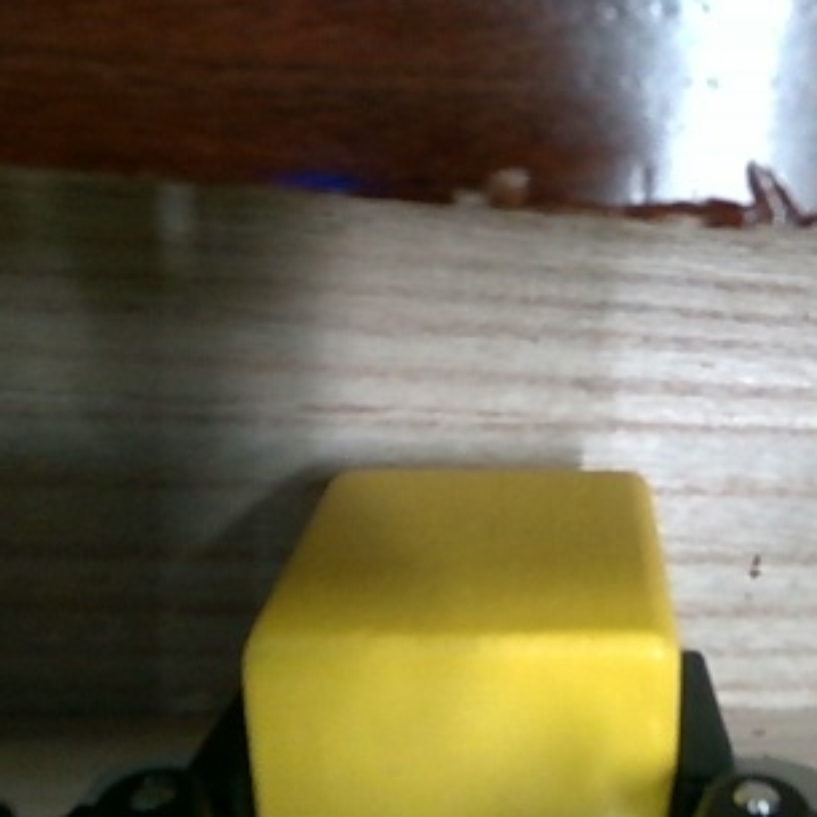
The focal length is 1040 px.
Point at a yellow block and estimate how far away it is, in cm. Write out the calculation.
Location: (459, 662)
Edge pixels: (247, 720), (676, 720)
Apparent size = 676 - 247 = 429 px
Actual size: about 4.9 cm
Depth = focal length * actual size / apparent size = 1040 * 4.9 / 429 = 11.9 cm
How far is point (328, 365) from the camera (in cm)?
17.1
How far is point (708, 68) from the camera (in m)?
0.084
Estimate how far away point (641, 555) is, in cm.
13.7
